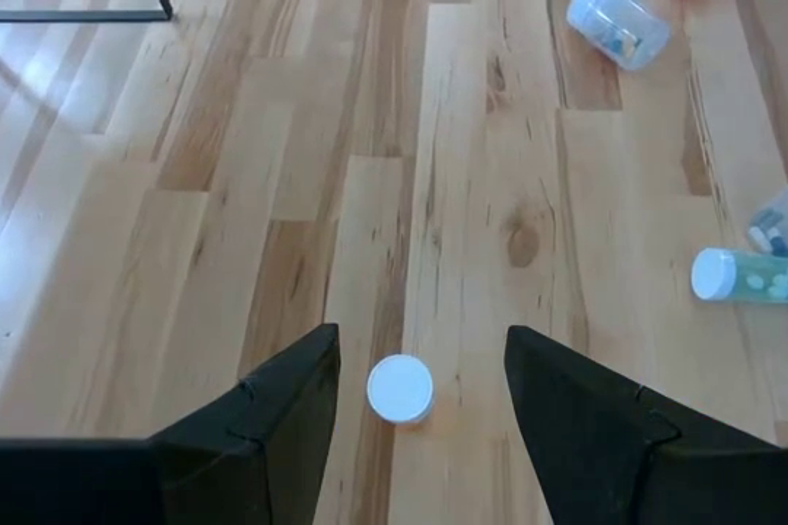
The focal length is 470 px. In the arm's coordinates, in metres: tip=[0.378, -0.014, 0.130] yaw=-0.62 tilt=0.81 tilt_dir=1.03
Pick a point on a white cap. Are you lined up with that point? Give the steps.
White cap: pixel (400, 387)
Going straight down, the gripper lands at: (433, 408)
Gap right in the picture ≈ -0.012 m
Gap up in the picture ≈ 0.008 m
Picture right, in the arm's axes = (cos(yaw), sin(yaw)) = (cos(-0.62), sin(-0.62)) = (0.814, -0.581)
Picture up, in the arm's axes = (-sin(yaw), cos(yaw)) = (0.581, 0.814)
Move = gap right · picture right + gap up · picture up = -0.012 · (0.814, -0.581) + 0.008 · (0.581, 0.814) = (-0.005, 0.013) m
New position = tip + move = (0.378, -0.014) + (-0.005, 0.013) = (0.373, -0.001) m
Length of the move = √((-0.005)² + 0.013²) = 0.014 m
Lined up (within 0.02 m)? 0.014 < 0.02, so yes
